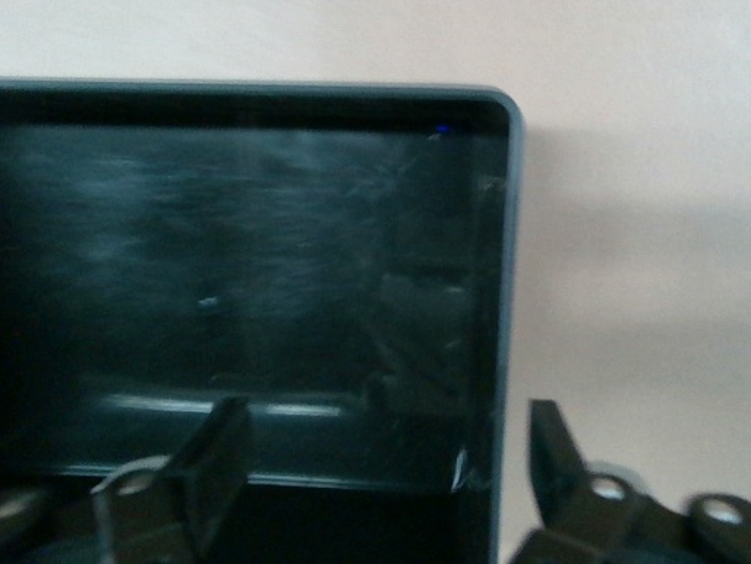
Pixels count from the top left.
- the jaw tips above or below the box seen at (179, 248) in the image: below
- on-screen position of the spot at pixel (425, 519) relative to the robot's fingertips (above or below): below
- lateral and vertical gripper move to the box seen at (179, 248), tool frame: left: 12.9 centimeters, up: 2.3 centimeters
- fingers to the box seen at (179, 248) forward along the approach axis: 15.7 centimeters
